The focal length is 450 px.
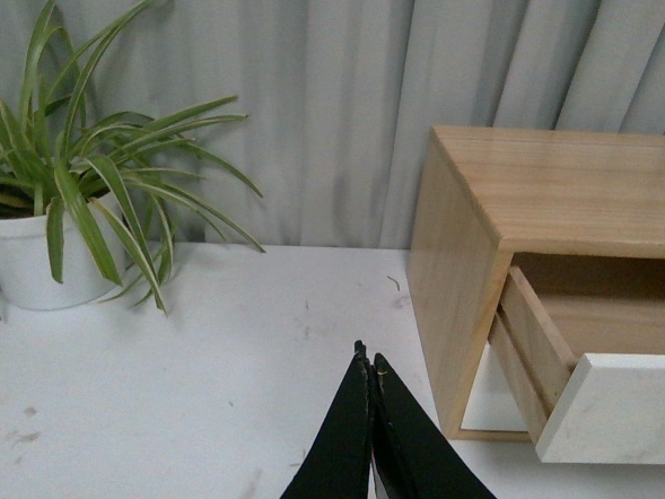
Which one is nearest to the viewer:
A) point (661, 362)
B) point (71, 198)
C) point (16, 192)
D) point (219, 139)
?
point (661, 362)

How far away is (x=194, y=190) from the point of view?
61.6 centimetres

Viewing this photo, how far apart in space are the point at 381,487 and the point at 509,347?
0.248 metres

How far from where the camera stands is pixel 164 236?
1.853 ft

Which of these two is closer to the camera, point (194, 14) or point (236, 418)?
point (236, 418)

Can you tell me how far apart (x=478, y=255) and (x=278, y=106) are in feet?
1.122

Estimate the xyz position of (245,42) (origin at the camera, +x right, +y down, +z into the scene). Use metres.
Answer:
(-0.100, -0.238, 0.516)

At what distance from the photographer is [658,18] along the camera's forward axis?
1.568 ft

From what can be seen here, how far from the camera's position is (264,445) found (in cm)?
38.5

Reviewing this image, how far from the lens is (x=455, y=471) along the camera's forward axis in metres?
0.065

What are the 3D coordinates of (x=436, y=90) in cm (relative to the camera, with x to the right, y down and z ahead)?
(12.0, -18.4, 52.8)

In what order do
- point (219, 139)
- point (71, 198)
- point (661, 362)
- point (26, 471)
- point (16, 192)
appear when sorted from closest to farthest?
point (661, 362) → point (26, 471) → point (71, 198) → point (16, 192) → point (219, 139)

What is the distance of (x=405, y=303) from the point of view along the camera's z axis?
57.0 cm

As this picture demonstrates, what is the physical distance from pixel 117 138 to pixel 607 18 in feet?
1.863

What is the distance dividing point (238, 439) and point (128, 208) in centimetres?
24.2

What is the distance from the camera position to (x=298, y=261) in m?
0.642

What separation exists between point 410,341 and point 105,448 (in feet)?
1.048

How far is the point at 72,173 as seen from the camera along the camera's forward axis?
44.3 centimetres

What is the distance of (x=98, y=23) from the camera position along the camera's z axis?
499mm

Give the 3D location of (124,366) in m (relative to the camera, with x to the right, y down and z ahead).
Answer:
(-0.213, 0.120, 0.454)

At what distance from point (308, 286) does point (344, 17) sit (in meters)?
0.319

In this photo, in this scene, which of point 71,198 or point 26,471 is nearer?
point 26,471

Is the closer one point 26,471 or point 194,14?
point 26,471
